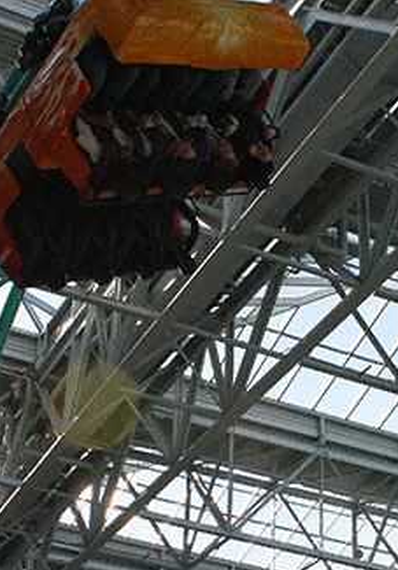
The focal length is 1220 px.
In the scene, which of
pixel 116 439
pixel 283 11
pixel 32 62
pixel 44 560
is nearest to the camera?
pixel 283 11

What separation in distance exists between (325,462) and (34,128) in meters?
16.5

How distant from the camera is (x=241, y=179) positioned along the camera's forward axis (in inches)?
450

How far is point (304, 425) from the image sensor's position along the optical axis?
25134 mm

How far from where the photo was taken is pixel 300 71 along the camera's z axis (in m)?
14.6

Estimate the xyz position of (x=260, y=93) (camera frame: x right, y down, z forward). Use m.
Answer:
(0.56, -1.72, 11.31)

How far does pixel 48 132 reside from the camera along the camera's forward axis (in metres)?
10.8

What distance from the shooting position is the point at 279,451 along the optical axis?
84.4ft

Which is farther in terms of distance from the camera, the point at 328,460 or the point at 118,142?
the point at 328,460

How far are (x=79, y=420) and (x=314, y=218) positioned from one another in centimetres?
564

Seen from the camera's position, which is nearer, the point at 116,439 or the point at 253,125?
the point at 253,125

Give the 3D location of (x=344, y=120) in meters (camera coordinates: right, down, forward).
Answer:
(1.54, -1.74, 13.17)

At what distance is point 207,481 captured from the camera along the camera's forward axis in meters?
27.9

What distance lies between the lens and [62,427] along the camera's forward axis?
2004cm

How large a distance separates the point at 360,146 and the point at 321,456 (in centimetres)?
1113

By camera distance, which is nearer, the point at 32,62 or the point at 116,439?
the point at 32,62

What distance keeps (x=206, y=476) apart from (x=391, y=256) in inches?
521

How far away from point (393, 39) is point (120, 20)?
3073mm

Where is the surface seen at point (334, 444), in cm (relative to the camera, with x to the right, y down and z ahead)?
(285, 336, 2557)

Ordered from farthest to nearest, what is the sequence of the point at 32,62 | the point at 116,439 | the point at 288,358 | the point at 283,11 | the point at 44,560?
1. the point at 44,560
2. the point at 116,439
3. the point at 288,358
4. the point at 32,62
5. the point at 283,11

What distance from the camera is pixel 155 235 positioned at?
11.9 meters

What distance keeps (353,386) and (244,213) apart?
11.8m

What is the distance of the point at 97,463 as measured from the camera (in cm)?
2111
